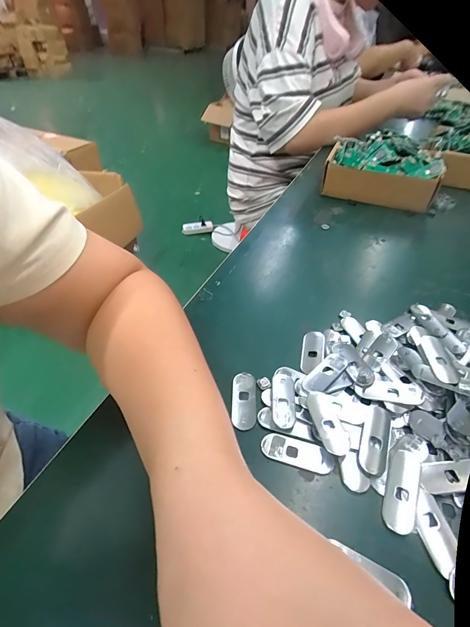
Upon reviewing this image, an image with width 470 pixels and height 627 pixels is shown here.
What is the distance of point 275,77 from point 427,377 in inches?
24.87

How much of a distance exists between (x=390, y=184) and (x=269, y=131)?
1.071 ft

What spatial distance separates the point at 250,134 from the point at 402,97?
0.338 meters

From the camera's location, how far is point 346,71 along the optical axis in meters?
0.796

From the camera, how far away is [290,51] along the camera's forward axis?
23.83 inches

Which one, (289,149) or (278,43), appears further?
(289,149)

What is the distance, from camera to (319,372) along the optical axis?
0.275 metres

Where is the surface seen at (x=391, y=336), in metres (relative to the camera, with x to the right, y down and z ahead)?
(0.147, 0.022, 0.302)

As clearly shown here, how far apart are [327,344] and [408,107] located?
695 millimetres

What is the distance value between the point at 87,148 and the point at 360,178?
144.1cm

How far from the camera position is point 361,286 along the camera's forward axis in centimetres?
39.7

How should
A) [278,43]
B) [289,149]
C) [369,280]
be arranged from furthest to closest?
[289,149] > [278,43] > [369,280]

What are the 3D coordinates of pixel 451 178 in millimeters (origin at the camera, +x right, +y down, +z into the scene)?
(365, -227, 545)

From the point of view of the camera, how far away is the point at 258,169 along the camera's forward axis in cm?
84.1

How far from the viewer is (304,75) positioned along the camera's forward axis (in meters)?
0.624

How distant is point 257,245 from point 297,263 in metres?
0.057

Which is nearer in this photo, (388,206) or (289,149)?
(388,206)

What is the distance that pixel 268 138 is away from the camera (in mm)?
732

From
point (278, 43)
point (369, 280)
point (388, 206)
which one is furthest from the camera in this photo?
point (278, 43)

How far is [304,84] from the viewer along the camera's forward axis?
625 mm

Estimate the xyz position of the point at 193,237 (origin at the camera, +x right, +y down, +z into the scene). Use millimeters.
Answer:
(-214, -389, 1647)

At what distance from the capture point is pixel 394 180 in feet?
1.577
